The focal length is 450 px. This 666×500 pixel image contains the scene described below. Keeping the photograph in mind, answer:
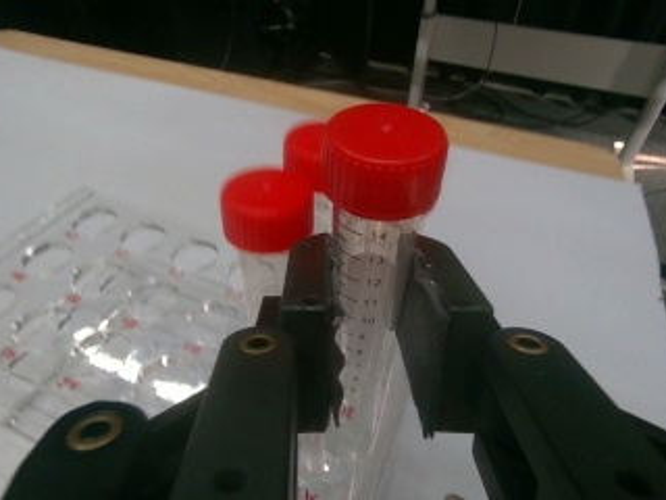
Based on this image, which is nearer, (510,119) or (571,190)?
(571,190)

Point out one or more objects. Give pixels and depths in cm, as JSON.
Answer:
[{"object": "capped tube", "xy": [379, 240], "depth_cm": 7.2}]

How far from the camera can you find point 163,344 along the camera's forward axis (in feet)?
0.45

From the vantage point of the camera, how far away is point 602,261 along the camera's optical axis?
0.28m

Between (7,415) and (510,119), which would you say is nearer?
(7,415)

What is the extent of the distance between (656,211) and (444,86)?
1.00 metres

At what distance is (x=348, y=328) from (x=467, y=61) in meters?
1.72

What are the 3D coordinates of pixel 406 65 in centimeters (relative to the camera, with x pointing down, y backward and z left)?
(-86.0, -211.3, -34.4)

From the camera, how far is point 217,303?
151 millimetres

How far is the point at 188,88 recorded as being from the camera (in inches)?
19.52

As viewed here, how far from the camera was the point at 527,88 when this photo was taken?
1957 mm

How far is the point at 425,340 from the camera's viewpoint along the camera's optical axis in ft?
0.27

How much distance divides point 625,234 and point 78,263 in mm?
319

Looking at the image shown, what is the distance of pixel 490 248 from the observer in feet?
0.94

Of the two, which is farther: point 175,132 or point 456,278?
point 175,132

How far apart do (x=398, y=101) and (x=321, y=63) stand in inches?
19.43

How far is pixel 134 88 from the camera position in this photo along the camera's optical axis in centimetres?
44.5

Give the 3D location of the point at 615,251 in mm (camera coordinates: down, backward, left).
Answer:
(1, -289, -178)
